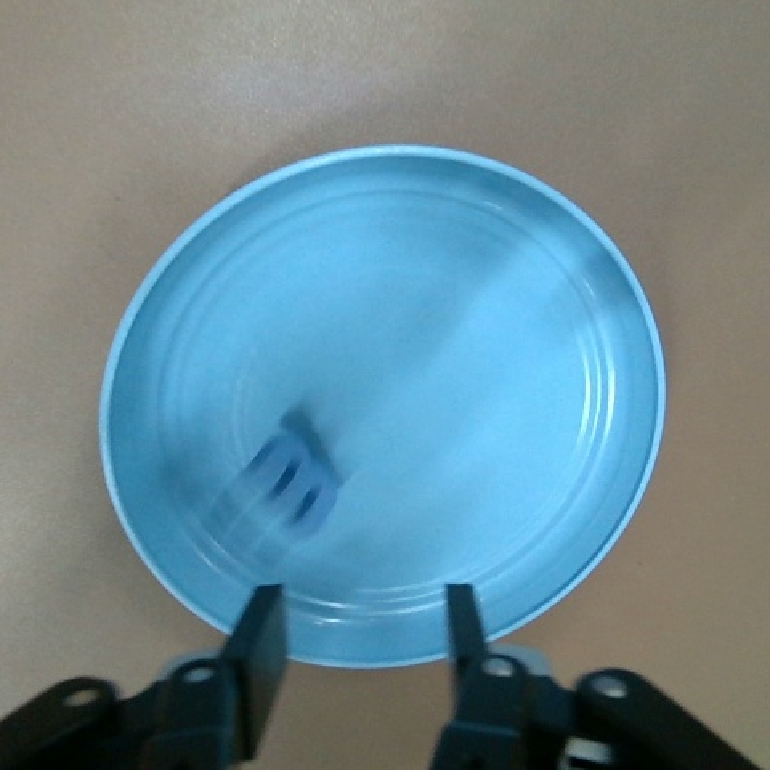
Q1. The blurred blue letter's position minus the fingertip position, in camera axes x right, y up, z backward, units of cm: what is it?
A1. (-3.6, 2.1, -7.2)

